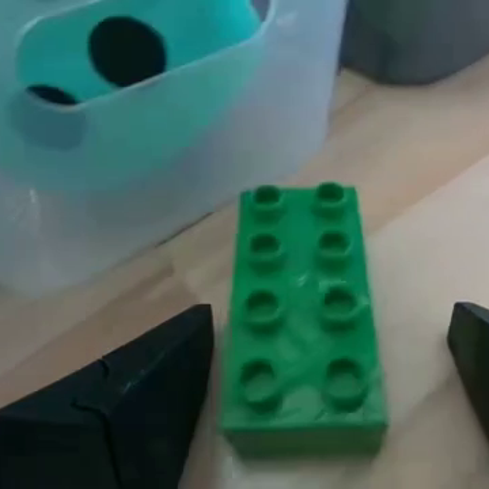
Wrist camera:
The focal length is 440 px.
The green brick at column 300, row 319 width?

0.030 m

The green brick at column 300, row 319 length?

0.063 m

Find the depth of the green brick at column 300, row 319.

0.091 m

